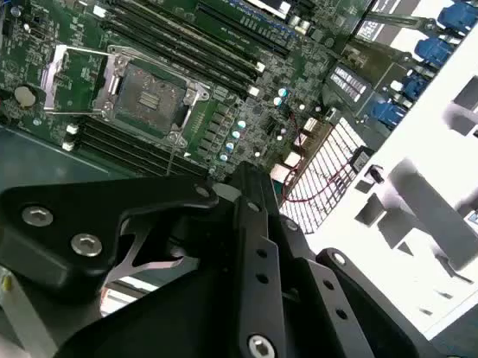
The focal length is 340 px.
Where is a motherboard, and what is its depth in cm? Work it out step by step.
Pixel: (143, 86)
Opposite edges: (0, 89), (321, 89)
Size in the image = 321 − 0 = 321 px
Actual size ≈ 31.8 cm
Depth = focal length × actual size ÷ size in the image = 340 × 31.8 ÷ 321 = 33.7 cm
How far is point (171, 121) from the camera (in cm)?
34.8
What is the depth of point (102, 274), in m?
0.07
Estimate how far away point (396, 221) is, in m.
0.40
